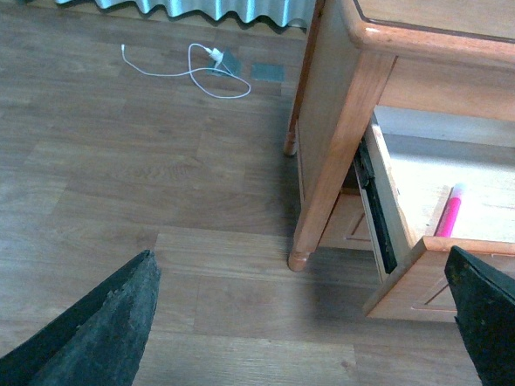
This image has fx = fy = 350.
Sideways move to line up with the marker, please.
A) 23.0 cm left B) 23.0 cm right
Answer:
B
find the forward offset of the marker from the fingertips along the tool axis
A) 45.0 cm B) 19.4 cm C) 12.7 cm D) 29.6 cm
Answer:
D
